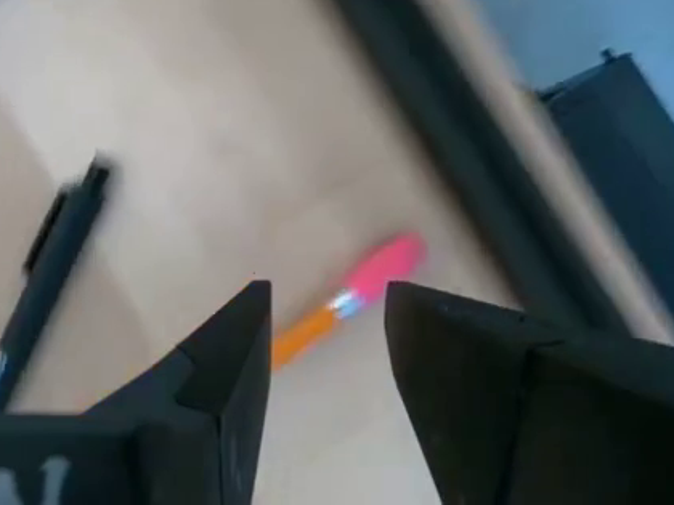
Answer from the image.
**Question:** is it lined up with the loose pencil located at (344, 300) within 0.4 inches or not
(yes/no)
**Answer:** no

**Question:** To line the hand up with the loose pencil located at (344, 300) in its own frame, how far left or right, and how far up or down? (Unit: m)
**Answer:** Aligning the claw with the loose pencil located at (344, 300) in the tool frame takes 0.008 meters to the right and 0.025 meters down.

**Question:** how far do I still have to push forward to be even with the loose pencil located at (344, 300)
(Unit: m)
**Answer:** In the gripper's forward direction, the gap from the tips to the loose pencil located at (344, 300) measures 0.045 meters.

